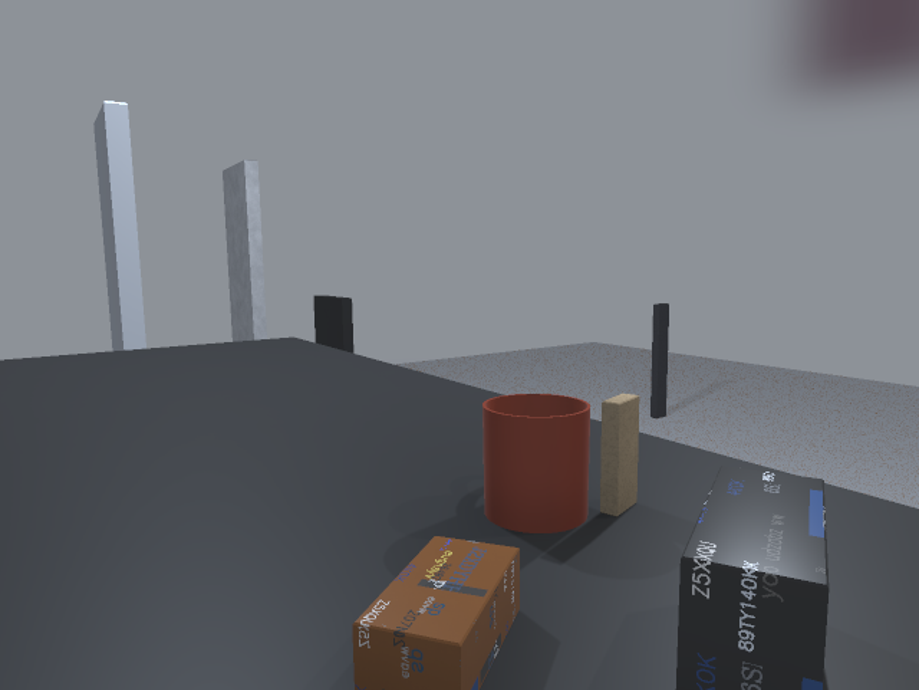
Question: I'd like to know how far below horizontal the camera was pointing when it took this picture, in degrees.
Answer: 8°

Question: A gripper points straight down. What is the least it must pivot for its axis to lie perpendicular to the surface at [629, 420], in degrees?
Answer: 90°

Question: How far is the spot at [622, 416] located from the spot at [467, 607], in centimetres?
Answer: 20.6 cm

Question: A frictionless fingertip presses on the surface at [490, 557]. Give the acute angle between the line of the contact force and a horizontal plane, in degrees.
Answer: 90°

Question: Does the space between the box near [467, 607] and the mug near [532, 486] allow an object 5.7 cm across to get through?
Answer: yes

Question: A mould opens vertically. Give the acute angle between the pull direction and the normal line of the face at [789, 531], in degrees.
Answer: 0°

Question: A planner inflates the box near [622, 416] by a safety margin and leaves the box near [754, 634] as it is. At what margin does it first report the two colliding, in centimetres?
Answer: 10.8 cm

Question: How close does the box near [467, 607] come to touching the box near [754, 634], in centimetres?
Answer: 7.5 cm

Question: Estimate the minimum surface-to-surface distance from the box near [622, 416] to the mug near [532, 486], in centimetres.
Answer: 0.8 cm

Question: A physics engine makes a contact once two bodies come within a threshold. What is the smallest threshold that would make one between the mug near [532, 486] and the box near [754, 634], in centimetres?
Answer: 10.4 cm

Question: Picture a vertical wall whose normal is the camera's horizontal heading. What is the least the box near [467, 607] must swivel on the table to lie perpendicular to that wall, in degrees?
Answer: 20°

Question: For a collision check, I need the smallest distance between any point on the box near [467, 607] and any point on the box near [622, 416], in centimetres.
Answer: 13.8 cm

